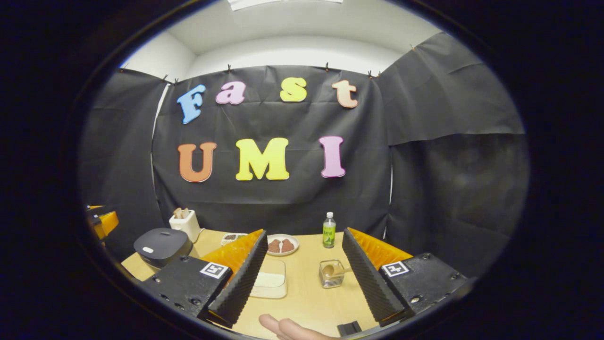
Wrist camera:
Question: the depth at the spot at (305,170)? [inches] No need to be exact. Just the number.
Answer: 39

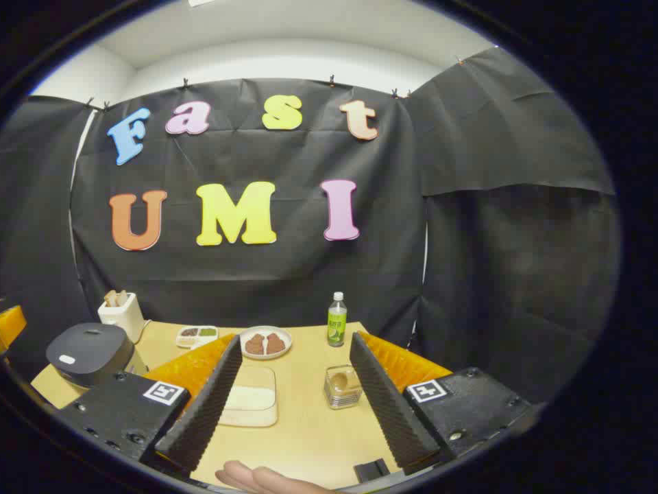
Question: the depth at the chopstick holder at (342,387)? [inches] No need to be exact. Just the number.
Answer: 15

